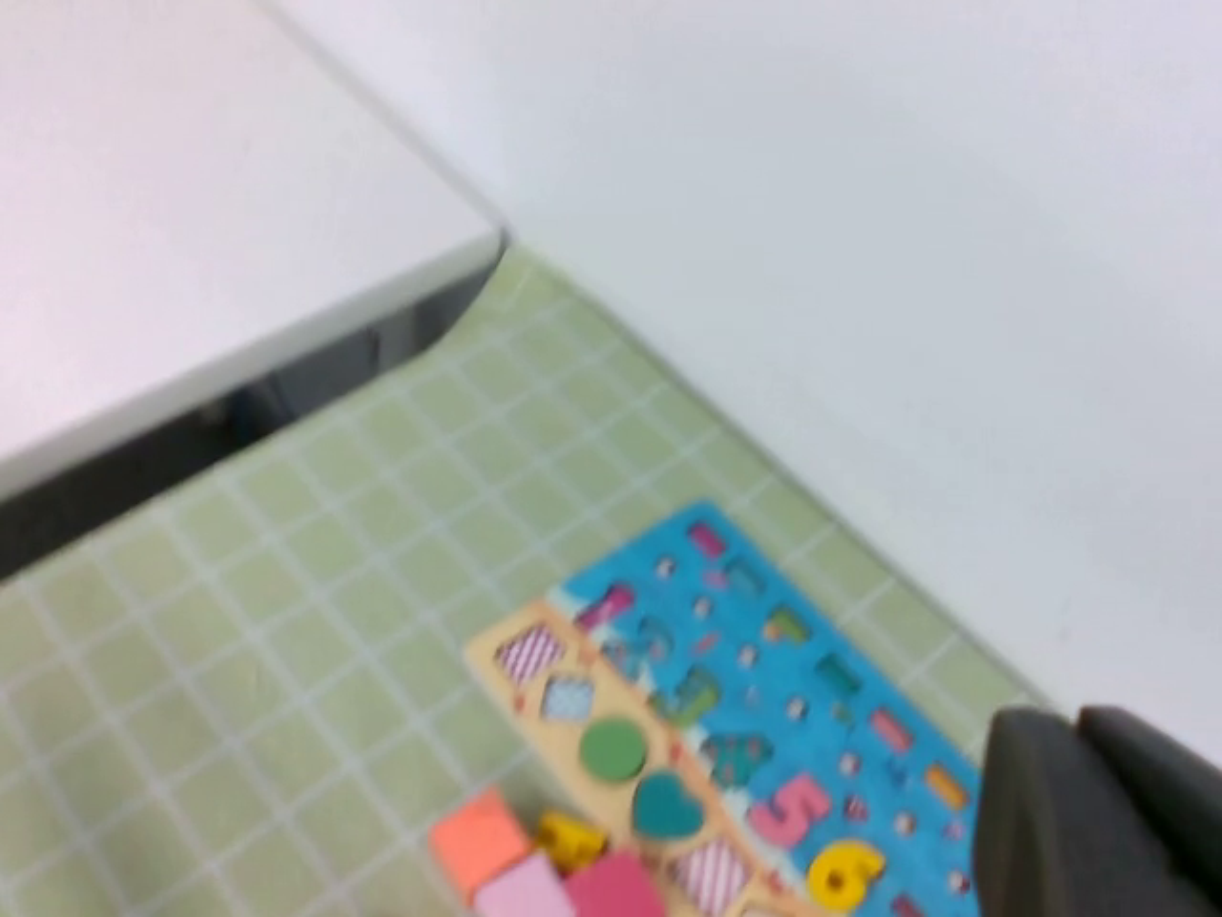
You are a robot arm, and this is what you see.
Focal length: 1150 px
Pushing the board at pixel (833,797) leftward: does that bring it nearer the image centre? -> yes
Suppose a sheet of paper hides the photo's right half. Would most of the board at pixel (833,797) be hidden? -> yes
